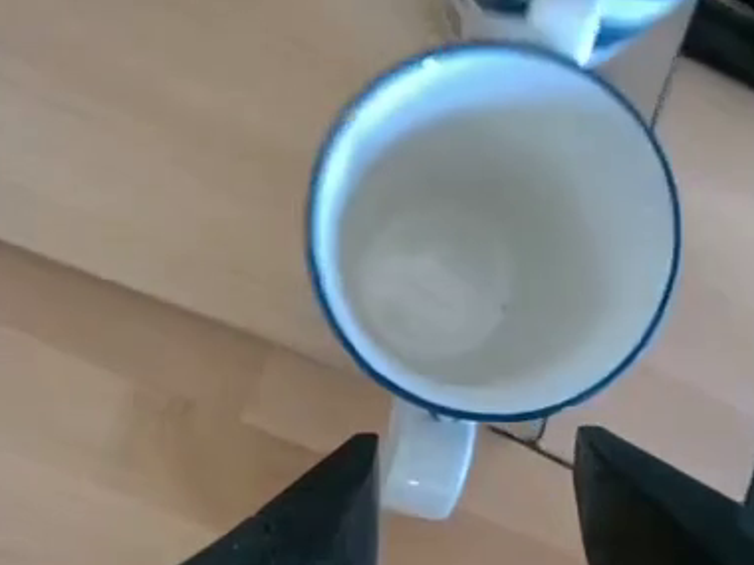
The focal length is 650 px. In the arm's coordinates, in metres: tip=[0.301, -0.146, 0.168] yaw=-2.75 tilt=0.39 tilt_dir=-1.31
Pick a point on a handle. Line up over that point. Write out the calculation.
Handle: pixel (429, 466)
Spot straight below the gripper: (453, 436)
Offset right in the image ~ -0.005 m
Offset up in the image ~ -0.008 m
Image right, in the arm's axes = (cos(yaw), sin(yaw)) = (cos(-2.75), sin(-2.75)) = (-0.924, -0.382)
Image up, in the arm's axes = (-sin(yaw), cos(yaw)) = (0.382, -0.924)
Move = offset right * image right + offset up * image up = -0.005 * (-0.924, -0.382) + (-0.008) * (0.382, -0.924) = (0.002, 0.009) m
New position = tip + move = (0.301, -0.146) + (0.002, 0.009) = (0.303, -0.137) m
Distance to move = sqrt(0.002**2 + 0.009**2) = 0.009 m
Lined up before the move (within 0.02 m)? 0.009 < 0.02, so yes
